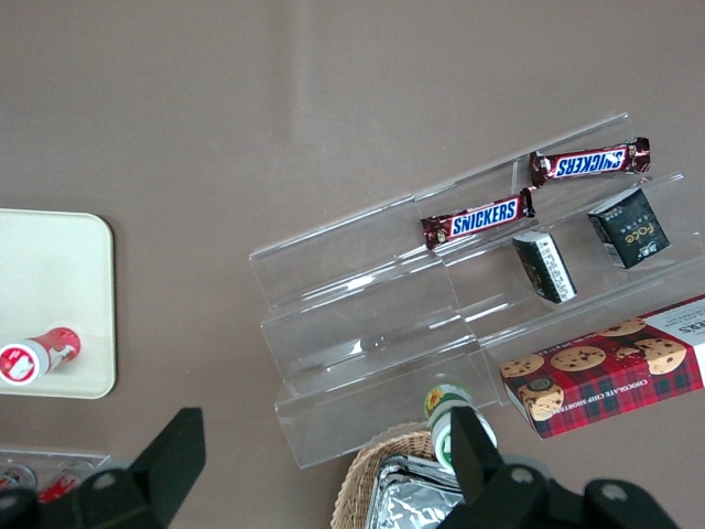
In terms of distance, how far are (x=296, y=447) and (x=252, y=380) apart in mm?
143

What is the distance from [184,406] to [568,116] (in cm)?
64.4

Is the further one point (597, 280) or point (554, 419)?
point (597, 280)

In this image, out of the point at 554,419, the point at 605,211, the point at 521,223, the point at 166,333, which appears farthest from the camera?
the point at 166,333

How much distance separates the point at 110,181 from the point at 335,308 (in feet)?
1.108

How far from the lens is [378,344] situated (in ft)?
1.898

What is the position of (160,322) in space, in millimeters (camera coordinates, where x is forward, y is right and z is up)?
(598, -271, -83)

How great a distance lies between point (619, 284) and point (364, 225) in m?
0.337

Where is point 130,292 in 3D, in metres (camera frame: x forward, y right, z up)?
(0.594, -0.309, -0.042)

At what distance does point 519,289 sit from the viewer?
586 mm

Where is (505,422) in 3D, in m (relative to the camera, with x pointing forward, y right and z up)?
(0.610, 0.203, -0.225)

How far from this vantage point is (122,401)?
0.614 m

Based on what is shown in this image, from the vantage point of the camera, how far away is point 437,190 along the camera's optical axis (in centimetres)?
57.2

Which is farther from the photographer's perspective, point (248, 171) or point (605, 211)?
point (248, 171)

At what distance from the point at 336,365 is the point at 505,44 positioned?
0.464 metres

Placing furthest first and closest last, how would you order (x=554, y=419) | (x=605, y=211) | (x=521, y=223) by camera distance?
(x=521, y=223) → (x=605, y=211) → (x=554, y=419)

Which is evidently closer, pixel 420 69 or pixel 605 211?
pixel 605 211

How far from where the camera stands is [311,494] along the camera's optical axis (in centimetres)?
62.7

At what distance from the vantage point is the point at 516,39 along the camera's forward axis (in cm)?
55.2

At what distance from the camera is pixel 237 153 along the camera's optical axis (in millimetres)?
569

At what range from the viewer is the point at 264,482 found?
62.7cm

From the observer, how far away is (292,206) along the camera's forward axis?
1.892 feet

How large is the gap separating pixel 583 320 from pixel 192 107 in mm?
565
